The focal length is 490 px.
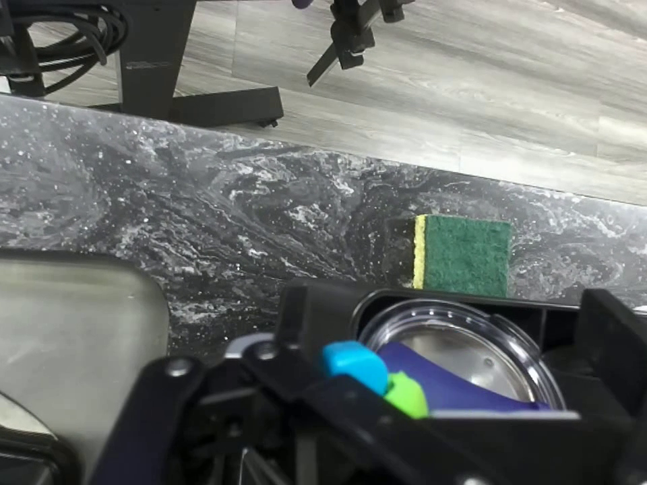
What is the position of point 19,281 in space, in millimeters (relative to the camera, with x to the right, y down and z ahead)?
(-237, 31, 404)

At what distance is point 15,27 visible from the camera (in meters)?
0.333

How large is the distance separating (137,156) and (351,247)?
0.151 meters

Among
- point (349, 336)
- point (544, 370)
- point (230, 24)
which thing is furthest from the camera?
point (230, 24)

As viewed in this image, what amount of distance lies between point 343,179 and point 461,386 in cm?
19.3

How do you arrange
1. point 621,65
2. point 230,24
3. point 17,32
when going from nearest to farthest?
point 17,32, point 230,24, point 621,65

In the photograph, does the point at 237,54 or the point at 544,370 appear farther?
the point at 237,54

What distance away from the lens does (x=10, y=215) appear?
0.286 metres

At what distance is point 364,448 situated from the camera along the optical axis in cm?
7.9

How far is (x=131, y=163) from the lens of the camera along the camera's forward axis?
0.307 m

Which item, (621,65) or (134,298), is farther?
(621,65)

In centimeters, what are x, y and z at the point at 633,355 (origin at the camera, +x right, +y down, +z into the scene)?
(8.1, 3.0, 12.4)

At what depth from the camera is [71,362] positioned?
41.9 cm

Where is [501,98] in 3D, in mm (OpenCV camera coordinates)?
(561, -455, 1524)

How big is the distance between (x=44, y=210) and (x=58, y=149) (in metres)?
0.036

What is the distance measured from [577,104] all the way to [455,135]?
1.822ft

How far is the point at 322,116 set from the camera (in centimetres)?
129.5

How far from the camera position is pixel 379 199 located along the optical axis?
36.4 cm

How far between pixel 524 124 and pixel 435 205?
135.1 cm

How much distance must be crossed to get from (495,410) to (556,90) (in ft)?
5.589

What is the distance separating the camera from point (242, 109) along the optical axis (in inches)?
44.62

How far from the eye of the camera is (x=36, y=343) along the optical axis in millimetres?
411

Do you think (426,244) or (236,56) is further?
(236,56)
